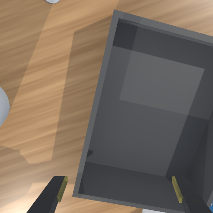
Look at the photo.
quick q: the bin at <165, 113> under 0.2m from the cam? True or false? false
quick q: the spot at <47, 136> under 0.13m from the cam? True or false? false
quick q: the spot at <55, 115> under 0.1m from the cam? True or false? false
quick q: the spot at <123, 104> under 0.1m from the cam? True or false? false
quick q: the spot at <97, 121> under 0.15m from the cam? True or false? false
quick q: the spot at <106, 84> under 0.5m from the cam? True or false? true
